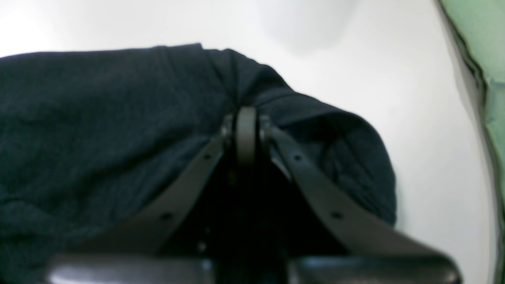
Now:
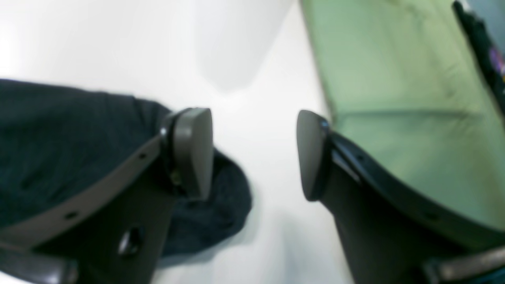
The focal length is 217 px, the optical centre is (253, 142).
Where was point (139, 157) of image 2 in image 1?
on the gripper
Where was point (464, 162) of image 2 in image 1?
out of view
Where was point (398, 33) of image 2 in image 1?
out of view
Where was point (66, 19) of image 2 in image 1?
out of view
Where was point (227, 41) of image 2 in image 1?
out of view
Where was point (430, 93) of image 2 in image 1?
out of view
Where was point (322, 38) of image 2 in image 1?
out of view
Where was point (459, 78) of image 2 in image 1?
out of view
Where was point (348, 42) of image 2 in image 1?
out of view
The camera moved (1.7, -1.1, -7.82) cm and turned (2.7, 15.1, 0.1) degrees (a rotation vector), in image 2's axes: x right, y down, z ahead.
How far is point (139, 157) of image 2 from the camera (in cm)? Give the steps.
Same point in image 1: it moves with the camera, so can't triangulate
Estimated depth ≈ 7.8 cm
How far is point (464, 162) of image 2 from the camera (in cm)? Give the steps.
Same point in image 1: out of view, so can't triangulate
Estimated depth ≈ 35.8 cm
